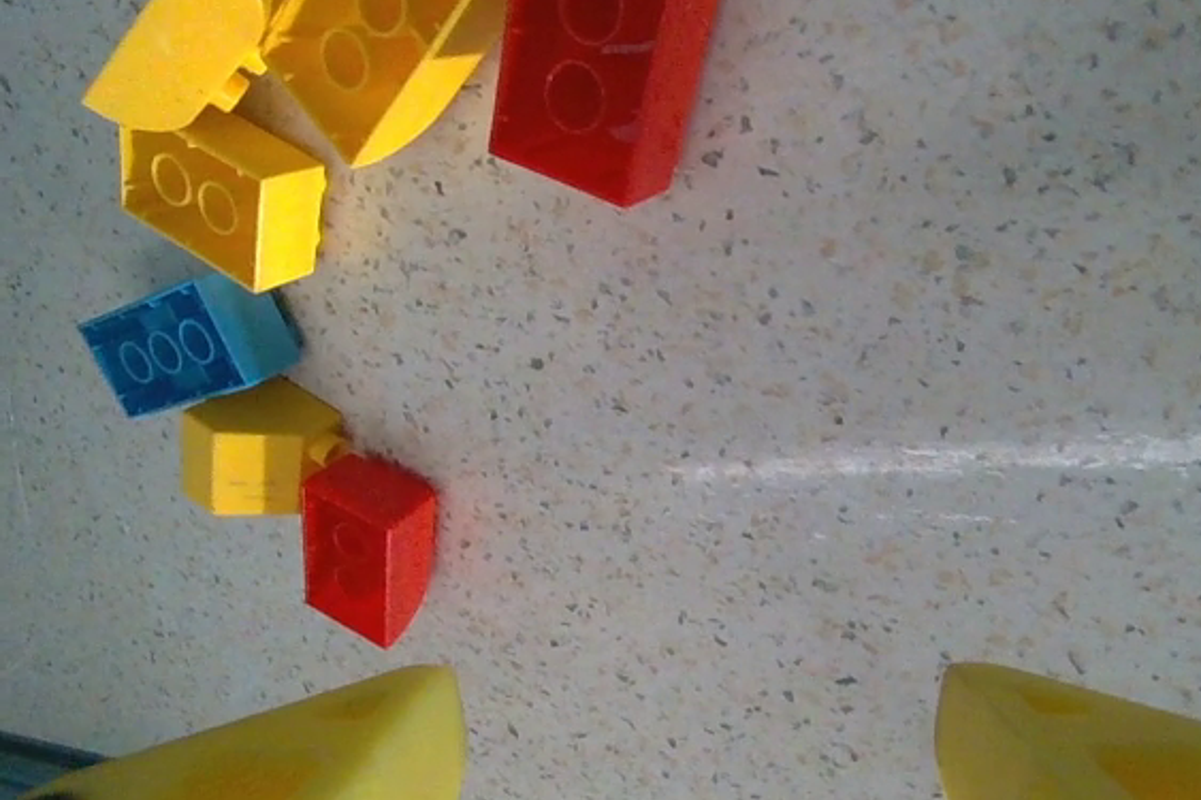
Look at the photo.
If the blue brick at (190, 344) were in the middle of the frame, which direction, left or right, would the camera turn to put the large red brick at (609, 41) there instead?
right
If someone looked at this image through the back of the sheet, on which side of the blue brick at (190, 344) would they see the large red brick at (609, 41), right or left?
left
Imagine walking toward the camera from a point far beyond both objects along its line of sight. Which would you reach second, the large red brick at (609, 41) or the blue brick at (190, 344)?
the large red brick
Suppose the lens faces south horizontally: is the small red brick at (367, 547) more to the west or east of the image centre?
east
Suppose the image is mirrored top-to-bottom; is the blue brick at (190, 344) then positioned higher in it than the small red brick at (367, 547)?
no
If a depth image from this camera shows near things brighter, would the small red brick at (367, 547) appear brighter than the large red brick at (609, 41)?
no
